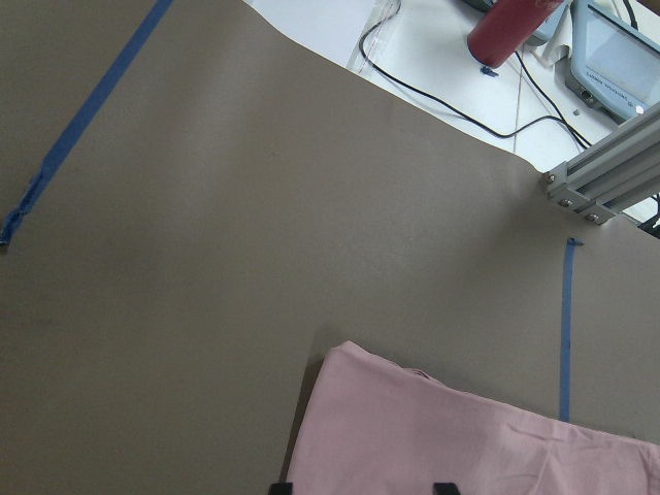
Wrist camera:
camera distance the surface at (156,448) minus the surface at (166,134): -7.2 cm
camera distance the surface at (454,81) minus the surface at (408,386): 30.7 cm
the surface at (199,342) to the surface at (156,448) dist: 6.1 cm
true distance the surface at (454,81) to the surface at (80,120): 47.9 cm
